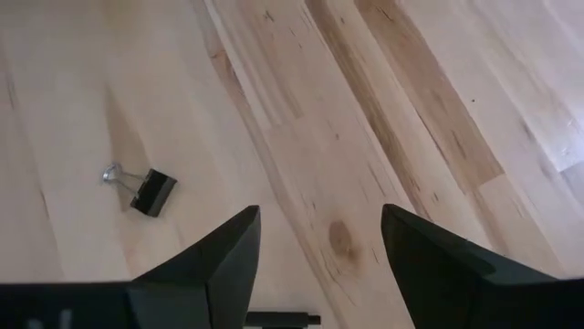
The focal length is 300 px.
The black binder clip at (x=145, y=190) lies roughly 16.7 cm from the fingertips.
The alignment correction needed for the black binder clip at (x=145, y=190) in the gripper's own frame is 12.4 cm left and 4.0 cm down.
